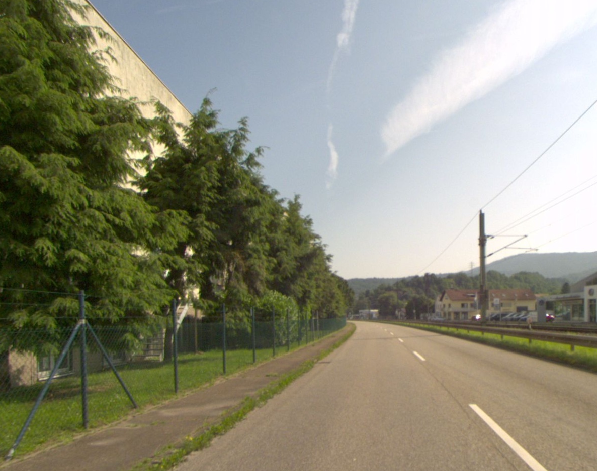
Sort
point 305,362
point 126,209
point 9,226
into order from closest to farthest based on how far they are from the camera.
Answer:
point 9,226
point 126,209
point 305,362

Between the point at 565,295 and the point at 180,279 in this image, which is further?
the point at 565,295

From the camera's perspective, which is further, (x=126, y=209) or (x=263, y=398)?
(x=126, y=209)

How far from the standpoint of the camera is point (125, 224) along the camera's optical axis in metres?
9.77

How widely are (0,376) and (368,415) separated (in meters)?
7.30

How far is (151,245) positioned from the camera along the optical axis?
10.5m

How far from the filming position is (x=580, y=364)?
10.5 meters

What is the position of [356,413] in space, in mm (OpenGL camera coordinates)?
(1028, -3060, -7511)

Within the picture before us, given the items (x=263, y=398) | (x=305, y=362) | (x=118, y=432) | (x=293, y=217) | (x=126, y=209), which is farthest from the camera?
(x=293, y=217)

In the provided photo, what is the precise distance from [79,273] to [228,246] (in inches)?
325

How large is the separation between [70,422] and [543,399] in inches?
306

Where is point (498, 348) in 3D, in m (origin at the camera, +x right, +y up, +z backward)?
(8.74, -4.80, -18.19)

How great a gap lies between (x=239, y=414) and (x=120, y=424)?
173 centimetres

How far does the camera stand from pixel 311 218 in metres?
38.9

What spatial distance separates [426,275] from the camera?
63.2m

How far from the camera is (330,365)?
15.6 metres

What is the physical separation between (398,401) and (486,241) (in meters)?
28.6

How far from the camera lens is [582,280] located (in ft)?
179

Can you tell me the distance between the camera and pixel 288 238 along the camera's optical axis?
28.1m

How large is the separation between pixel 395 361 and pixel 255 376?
560cm

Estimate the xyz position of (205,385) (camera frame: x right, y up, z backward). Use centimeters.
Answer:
(-202, -344, -1055)

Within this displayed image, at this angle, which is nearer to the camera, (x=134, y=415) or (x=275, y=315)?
(x=134, y=415)

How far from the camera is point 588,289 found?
50633 mm
